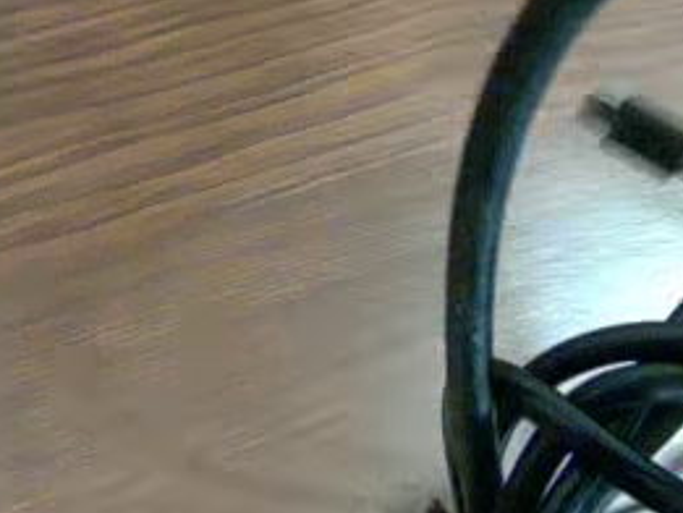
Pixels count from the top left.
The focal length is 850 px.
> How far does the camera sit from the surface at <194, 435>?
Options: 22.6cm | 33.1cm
22.6cm
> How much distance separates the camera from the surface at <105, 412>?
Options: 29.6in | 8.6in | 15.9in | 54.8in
8.6in
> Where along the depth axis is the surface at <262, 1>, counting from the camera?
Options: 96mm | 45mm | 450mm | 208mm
208mm
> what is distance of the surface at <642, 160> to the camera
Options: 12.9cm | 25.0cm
25.0cm
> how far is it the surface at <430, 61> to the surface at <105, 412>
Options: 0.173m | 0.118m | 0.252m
0.118m
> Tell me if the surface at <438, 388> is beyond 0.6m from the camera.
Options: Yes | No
No
